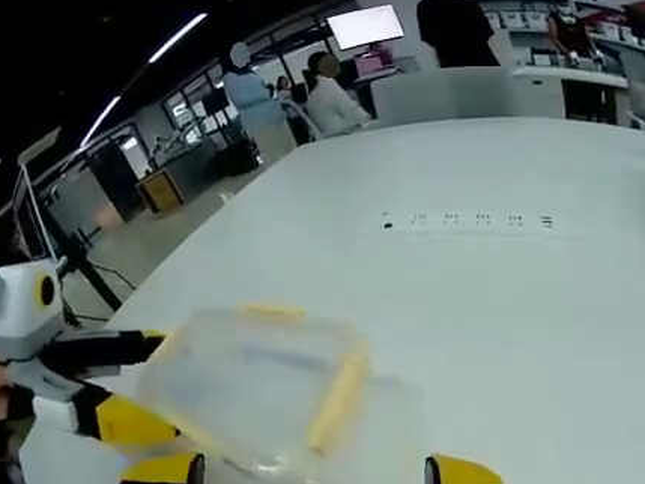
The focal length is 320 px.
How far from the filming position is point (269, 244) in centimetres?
50.0

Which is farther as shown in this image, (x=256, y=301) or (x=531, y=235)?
(x=256, y=301)

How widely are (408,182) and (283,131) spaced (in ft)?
7.000

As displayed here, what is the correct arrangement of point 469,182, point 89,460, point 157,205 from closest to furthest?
point 89,460, point 469,182, point 157,205

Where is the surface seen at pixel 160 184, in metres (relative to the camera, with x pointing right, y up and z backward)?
(-2.248, 0.908, -4.040)

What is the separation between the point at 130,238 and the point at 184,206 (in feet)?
3.006

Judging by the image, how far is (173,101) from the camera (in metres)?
4.776

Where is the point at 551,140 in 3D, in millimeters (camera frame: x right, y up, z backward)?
(479, 245, -527)

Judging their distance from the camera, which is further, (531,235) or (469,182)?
(469,182)

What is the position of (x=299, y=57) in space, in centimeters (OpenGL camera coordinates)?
(-32.1, 301.7, -451.8)

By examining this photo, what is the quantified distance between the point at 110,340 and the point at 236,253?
1.024 feet

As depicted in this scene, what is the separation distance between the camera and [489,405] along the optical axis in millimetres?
175

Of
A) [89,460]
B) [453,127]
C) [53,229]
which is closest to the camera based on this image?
[89,460]

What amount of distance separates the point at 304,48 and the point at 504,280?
208.65 inches

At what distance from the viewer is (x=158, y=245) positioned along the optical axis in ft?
9.966

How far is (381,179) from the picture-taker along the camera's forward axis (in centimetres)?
57.4

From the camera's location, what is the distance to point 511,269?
27.5 centimetres

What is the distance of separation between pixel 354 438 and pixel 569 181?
469mm

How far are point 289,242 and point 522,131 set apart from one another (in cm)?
59.4

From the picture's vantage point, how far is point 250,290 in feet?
1.325

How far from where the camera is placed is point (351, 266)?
370 millimetres

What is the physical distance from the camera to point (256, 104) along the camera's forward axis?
2.273 m

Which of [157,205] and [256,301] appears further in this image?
[157,205]
